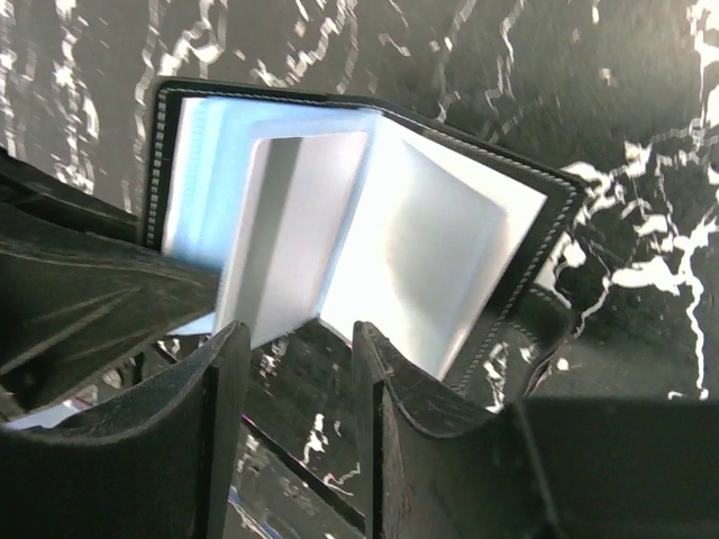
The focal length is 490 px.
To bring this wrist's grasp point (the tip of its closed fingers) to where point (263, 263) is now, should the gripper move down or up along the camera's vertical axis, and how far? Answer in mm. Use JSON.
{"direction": "up", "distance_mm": 21}

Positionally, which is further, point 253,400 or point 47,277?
point 253,400

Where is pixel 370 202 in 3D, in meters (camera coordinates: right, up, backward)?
(0.004, 0.026, -0.192)

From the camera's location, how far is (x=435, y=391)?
0.299 ft

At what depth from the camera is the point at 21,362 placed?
13.4 cm

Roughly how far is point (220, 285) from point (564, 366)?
0.132m

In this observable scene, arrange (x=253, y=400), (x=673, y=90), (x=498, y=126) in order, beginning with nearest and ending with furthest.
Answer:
1. (x=673, y=90)
2. (x=498, y=126)
3. (x=253, y=400)

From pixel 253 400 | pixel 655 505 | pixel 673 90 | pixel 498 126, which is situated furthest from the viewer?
pixel 253 400

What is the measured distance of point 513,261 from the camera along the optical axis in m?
0.167

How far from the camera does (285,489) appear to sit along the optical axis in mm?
308

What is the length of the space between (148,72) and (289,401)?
0.206 m

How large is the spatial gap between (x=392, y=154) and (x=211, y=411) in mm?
117

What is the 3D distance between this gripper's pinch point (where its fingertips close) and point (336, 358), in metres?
0.108

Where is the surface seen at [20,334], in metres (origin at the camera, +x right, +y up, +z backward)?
(-0.099, -0.019, -0.134)

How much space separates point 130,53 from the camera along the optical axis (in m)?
0.275

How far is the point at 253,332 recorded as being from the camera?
0.191m

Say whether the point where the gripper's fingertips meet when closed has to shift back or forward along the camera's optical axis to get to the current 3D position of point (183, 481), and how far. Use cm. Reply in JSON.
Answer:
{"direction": "back", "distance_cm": 7.1}

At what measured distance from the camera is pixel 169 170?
0.468 ft

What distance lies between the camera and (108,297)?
14.6 cm

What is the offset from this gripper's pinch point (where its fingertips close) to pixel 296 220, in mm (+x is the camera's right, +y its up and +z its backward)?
(-4, 37, -27)

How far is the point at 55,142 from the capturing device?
346 mm

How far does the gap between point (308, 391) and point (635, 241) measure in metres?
0.175

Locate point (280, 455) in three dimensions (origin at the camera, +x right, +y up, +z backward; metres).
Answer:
(-0.050, -0.117, -0.303)

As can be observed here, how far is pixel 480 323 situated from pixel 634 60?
0.095 m

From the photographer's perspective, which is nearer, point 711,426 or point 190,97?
point 711,426

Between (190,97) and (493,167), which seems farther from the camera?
(493,167)
